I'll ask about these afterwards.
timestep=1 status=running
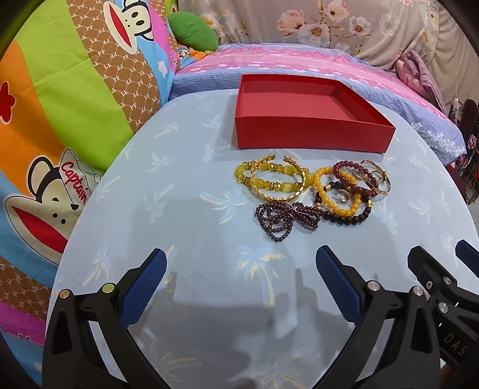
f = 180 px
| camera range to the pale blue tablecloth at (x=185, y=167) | 9 in |
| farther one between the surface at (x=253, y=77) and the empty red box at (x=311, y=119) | The surface at (x=253, y=77) |
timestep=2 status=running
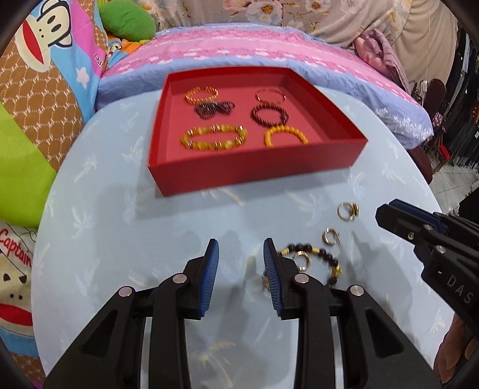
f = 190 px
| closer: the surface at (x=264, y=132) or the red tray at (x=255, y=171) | The red tray at (x=255, y=171) |
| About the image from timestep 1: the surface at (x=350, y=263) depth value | 5 in |
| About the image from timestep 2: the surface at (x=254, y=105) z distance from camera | 11 in |
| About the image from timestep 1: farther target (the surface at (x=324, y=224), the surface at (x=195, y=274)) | The surface at (x=324, y=224) |
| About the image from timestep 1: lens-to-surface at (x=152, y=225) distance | 7 in |
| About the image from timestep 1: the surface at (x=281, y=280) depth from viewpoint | 5 in |
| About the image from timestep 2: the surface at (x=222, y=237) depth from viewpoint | 6 in |
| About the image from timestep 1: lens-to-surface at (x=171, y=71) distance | 18 in |
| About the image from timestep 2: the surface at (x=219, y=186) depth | 8 in |
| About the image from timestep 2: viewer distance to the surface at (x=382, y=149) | 10 in |
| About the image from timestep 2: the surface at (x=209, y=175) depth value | 7 in |
